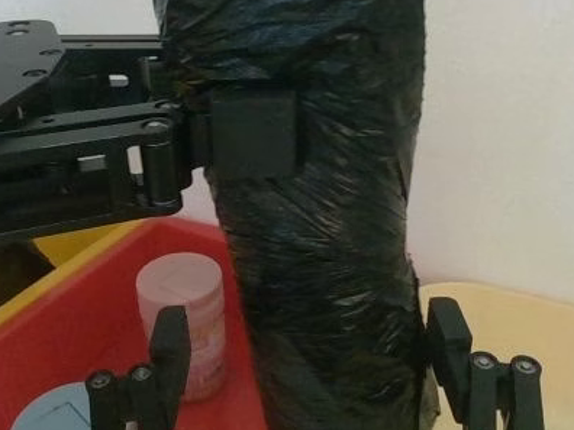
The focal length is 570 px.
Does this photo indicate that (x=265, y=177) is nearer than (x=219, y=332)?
Yes

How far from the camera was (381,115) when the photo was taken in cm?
11.1

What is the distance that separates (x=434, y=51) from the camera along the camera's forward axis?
0.297 m

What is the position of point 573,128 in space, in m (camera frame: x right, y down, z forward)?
(0.143, -0.044, 0.283)

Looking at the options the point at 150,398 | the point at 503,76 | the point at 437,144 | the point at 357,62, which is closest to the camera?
the point at 357,62

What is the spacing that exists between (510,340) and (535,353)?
0.051 feet

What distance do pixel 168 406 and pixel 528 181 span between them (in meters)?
0.244

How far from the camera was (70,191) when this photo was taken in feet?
0.423

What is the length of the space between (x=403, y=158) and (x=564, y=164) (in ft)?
0.691

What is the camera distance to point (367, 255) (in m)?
0.126

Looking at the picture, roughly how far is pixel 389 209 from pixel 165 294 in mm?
224

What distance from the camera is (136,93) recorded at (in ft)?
0.539

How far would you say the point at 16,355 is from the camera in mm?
319

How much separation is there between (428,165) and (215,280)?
0.140 m

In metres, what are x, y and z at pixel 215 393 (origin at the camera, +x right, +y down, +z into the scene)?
(-0.045, 0.112, 0.361)

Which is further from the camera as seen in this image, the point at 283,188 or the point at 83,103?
the point at 83,103

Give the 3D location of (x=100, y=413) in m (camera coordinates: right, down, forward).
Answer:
(-0.040, 0.042, 0.122)

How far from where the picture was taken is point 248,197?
12.2 centimetres

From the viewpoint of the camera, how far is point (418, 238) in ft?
1.154

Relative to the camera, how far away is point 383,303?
0.134 m

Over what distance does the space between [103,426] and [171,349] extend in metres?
0.029

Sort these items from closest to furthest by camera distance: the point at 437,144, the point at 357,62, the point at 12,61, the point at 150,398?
the point at 357,62
the point at 150,398
the point at 12,61
the point at 437,144

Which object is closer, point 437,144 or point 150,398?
point 150,398
